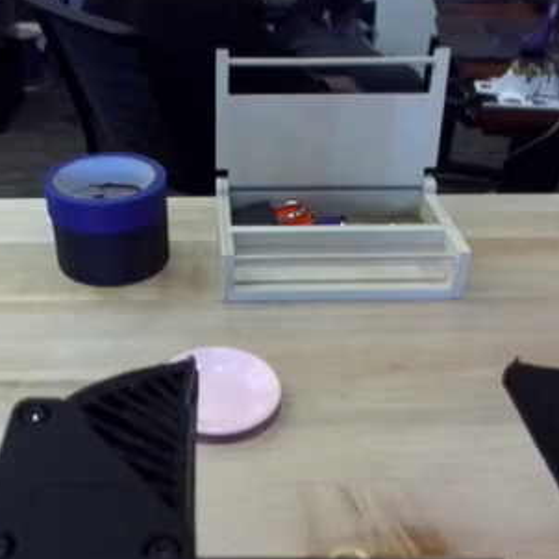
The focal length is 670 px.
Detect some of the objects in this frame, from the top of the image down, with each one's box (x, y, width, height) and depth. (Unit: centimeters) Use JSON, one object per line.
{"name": "white wooden box", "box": [217, 50, 253, 252], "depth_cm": 56.6}
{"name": "blue tape roll", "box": [44, 154, 123, 81], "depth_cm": 53.6}
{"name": "pink plate", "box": [174, 346, 107, 95], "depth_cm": 42.6}

